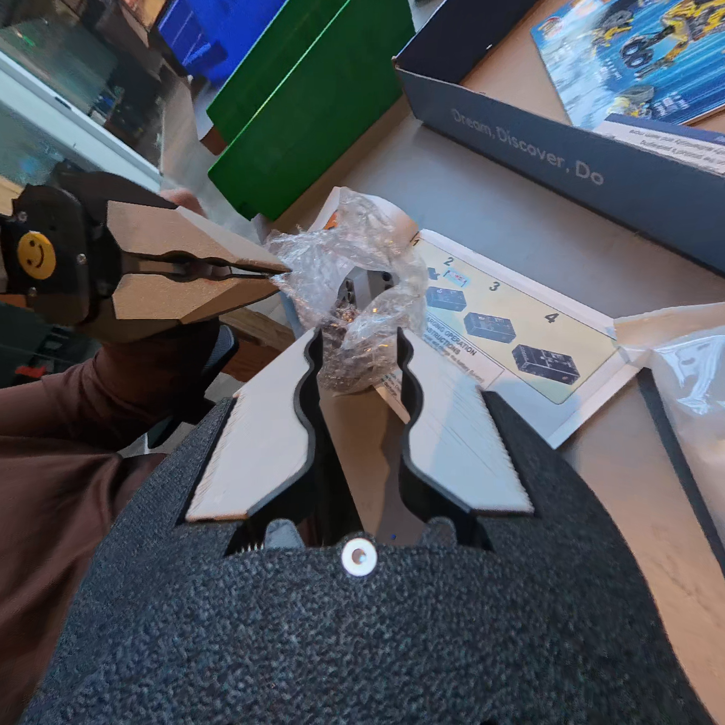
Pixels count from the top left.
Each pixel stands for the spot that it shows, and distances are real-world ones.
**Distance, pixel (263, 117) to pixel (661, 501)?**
Approximately 0.461 m.

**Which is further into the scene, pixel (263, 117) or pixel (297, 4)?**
Pixel (297, 4) is more distant.

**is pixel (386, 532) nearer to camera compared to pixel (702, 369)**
No.

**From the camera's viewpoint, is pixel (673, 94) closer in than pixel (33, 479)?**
Yes.

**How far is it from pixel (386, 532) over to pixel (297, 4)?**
Best guess: 0.640 m.

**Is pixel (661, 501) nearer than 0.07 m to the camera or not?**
No.

